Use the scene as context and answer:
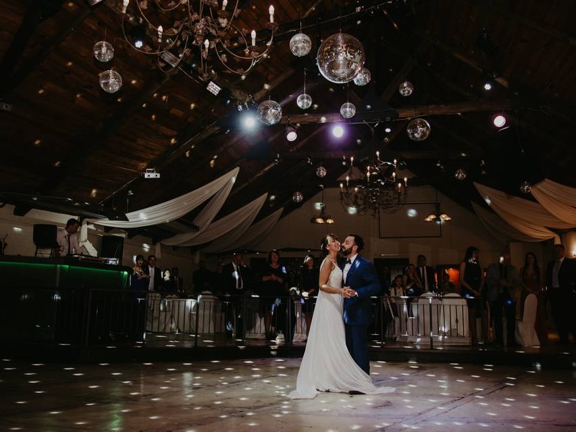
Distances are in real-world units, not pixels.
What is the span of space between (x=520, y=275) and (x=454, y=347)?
207 cm

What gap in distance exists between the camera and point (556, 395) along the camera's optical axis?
5.04 metres

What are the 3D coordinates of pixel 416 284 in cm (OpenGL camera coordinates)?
(252, -135, -1068)

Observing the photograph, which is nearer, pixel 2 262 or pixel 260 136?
pixel 2 262

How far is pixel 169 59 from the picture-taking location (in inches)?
288

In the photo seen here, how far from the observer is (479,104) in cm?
997

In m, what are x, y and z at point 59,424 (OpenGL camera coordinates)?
(-1.46, -1.34, -3.47)

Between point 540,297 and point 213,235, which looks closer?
point 540,297

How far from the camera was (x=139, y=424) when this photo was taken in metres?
3.50

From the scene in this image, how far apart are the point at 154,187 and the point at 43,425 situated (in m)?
8.95

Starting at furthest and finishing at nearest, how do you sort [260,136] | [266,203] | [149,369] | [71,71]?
1. [266,203]
2. [260,136]
3. [71,71]
4. [149,369]

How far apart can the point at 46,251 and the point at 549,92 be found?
30.2ft

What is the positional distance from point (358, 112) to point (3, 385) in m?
7.49

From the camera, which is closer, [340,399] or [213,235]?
[340,399]

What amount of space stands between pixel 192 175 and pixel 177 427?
965 cm

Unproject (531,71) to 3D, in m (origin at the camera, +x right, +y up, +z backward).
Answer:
(4.09, 2.43, -9.13)

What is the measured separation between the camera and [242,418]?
12.4 feet

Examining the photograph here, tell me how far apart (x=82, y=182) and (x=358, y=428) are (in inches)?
332

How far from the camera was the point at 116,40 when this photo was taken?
778 centimetres

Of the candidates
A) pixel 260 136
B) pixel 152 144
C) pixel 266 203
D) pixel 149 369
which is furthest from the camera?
pixel 266 203

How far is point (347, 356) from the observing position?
16.4 feet

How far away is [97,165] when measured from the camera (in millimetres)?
10103

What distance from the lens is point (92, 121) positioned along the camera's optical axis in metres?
8.94
